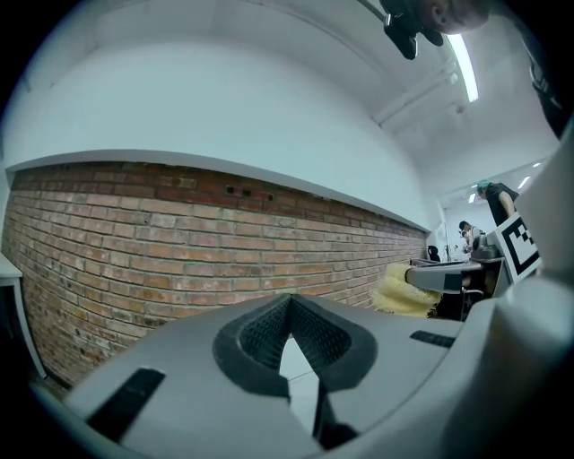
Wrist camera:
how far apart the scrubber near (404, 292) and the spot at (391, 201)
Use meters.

1.197

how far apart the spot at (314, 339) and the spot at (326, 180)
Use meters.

0.682

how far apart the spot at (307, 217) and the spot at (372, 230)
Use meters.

0.654

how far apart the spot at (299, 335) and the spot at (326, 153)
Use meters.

0.821

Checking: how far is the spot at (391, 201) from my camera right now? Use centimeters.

101.8

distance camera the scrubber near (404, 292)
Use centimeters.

14.2

